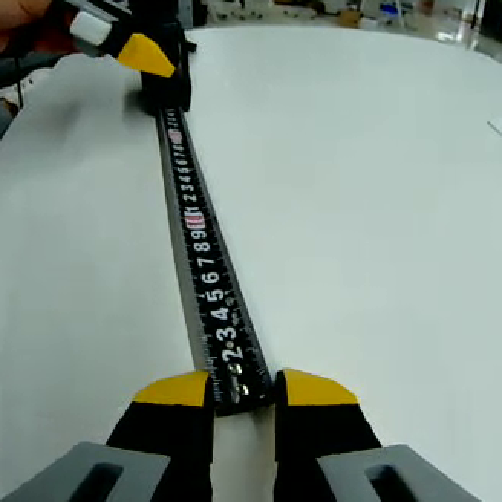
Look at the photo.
A grasp on the tape measure located at [219, 325] requires a jaw opening of about 26 mm.
Measured from the camera, the tape measure located at [219, 325] is 129 mm away.
